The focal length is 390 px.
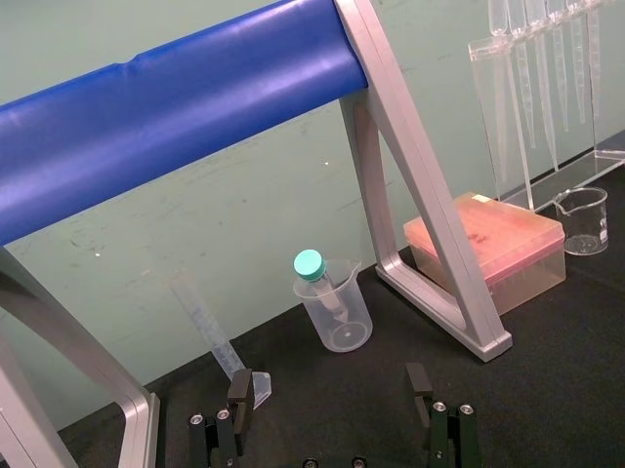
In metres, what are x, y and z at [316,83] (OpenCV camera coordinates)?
(0.001, -0.097, 0.247)

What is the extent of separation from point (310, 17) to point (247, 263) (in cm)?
52.4

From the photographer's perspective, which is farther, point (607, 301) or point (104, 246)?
point (104, 246)

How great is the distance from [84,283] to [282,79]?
580 millimetres

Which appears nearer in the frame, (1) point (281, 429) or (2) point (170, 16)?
(1) point (281, 429)

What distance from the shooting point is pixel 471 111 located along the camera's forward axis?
2.444 feet

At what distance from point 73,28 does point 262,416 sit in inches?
22.22

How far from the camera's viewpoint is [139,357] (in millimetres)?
727

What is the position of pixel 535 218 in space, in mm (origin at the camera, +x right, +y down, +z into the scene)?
(169, -12, 296)

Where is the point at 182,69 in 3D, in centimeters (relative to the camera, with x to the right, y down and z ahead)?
(-8.1, -9.9, 23.2)

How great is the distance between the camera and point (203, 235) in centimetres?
67.4

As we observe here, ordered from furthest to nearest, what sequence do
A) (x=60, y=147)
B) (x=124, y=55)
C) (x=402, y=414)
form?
(x=124, y=55) > (x=402, y=414) > (x=60, y=147)

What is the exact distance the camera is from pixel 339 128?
2.198ft

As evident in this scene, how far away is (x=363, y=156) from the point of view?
0.33m

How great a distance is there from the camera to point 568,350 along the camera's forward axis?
25.6cm

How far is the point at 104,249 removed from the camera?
0.64 m

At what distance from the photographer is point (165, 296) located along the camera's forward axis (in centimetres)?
69.6

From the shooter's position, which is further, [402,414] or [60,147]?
[402,414]

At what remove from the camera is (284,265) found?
0.74 m

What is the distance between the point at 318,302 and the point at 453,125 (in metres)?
0.56

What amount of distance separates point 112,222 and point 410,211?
53.6cm

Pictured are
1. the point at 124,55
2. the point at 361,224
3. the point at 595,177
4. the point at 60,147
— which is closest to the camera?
the point at 60,147

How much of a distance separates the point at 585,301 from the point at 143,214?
603 mm
